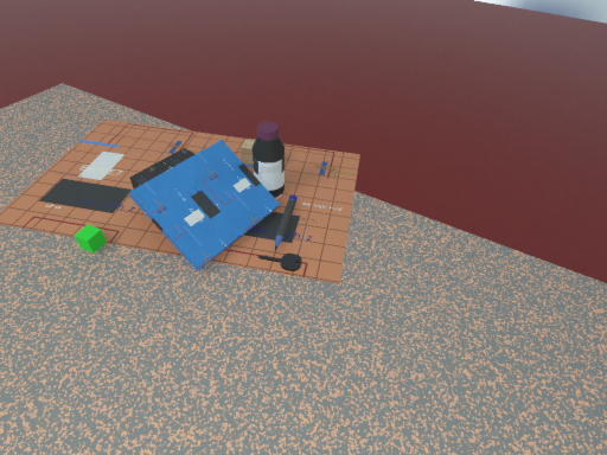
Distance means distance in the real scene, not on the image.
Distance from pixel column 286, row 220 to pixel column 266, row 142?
0.115 meters
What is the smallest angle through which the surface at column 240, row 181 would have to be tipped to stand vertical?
60°
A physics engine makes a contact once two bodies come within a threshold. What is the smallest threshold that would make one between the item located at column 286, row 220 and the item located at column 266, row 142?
0.020 meters
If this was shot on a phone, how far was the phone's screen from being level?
46°
